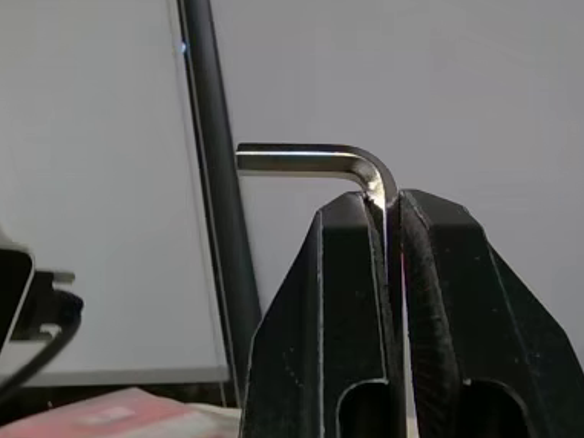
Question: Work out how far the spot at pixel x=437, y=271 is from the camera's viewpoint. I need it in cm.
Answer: The spot at pixel x=437, y=271 has a depth from the camera of 7 cm.

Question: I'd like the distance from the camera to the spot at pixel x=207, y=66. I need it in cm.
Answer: The depth of the spot at pixel x=207, y=66 is 88 cm.

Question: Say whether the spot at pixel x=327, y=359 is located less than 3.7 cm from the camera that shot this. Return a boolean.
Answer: False

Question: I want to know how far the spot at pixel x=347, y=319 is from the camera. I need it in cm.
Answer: In this image, the depth of the spot at pixel x=347, y=319 is roughly 7 cm.

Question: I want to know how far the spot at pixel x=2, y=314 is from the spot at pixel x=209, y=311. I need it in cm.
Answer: The distance of the spot at pixel x=2, y=314 from the spot at pixel x=209, y=311 is about 79 cm.

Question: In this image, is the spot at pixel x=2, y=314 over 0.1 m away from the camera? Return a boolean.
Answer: True

